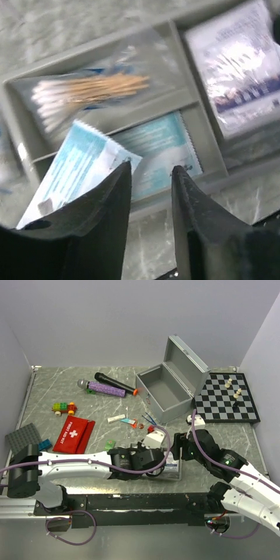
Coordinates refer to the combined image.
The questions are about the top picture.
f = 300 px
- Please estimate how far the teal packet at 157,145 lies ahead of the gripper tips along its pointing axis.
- 8.0 cm.
